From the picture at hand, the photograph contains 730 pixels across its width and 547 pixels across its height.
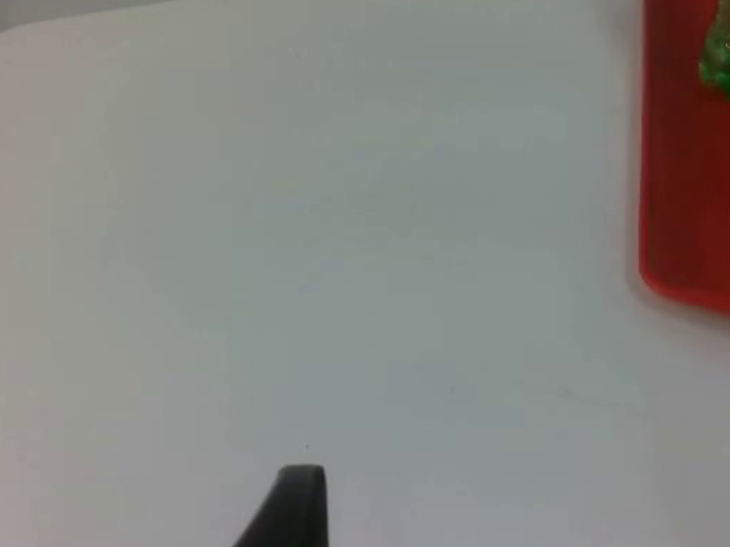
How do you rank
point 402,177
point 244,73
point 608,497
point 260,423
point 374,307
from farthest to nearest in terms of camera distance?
point 244,73
point 402,177
point 374,307
point 260,423
point 608,497

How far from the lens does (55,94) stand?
2.221ft

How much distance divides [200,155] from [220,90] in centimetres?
7.3

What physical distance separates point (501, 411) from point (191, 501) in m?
0.17

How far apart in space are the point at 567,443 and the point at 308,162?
0.27 m

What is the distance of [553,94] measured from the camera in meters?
0.61

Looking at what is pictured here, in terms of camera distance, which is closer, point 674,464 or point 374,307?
point 674,464

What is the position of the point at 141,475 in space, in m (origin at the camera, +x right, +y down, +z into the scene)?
(-0.117, 0.106, 0.450)

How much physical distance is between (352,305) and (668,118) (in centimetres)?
24.9

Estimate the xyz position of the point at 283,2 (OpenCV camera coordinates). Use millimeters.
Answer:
(-68, -227, 728)

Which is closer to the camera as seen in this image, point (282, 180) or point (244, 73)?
point (282, 180)

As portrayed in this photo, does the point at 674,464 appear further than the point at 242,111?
No

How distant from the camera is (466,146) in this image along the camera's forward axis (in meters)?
0.59

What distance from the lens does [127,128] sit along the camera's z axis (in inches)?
25.18

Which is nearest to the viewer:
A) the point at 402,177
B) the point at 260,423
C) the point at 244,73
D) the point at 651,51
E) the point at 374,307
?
the point at 260,423

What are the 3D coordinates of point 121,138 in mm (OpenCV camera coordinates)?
(-178, -99, 633)

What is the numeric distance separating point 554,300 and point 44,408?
0.968 feet

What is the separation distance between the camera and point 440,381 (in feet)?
1.53

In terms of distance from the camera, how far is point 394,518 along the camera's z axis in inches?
16.54

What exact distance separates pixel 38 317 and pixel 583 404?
0.33 meters

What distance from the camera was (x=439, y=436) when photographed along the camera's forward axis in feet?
1.46

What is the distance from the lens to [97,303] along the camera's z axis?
531 millimetres

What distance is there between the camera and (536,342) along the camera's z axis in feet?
1.57
